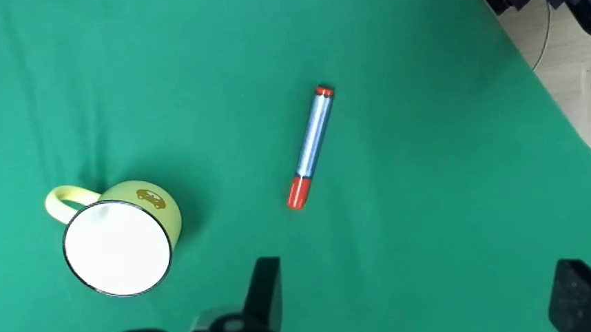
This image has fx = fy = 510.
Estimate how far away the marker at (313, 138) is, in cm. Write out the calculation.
Actual size ≈ 13.0 cm
Edge pixels: (295, 209), (326, 88)
Apparent size = √((326 − 295)² + (209 − 88)²) = 125 px
Depth = focal length × actual size / apparent size = 510 × 13.0 / 125 = 53.0 cm
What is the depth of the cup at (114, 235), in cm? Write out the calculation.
Actual size ≈ 10.2 cm
Edge pixels: (111, 187), (119, 296)
Apparent size = √((119 − 111)² + (296 − 187)²) = 109 px
Depth = focal length × actual size / apparent size = 510 × 10.2 / 109 = 47.7 cm
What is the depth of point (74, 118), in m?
0.49
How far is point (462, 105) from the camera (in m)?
0.52
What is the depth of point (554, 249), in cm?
59.6
